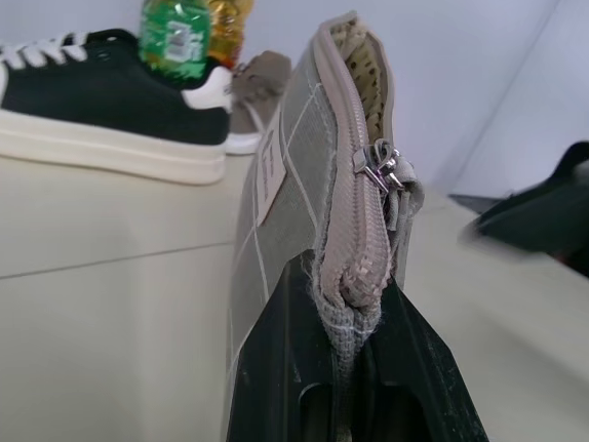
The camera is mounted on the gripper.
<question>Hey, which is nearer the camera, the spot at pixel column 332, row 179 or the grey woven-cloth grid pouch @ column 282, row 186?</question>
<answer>The spot at pixel column 332, row 179, I think.</answer>
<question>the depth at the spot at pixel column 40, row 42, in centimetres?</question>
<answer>That's 31.8cm.</answer>
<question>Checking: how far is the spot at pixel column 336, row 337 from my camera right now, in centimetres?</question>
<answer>About 6.3cm from the camera.</answer>
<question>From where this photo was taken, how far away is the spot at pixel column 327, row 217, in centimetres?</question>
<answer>Somewhere near 8.2cm.</answer>
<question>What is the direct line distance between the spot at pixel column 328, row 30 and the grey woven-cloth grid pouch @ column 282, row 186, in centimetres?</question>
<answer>About 6.3cm.</answer>
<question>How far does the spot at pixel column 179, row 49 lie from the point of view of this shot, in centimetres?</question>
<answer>It's roughly 33.4cm from the lens.</answer>
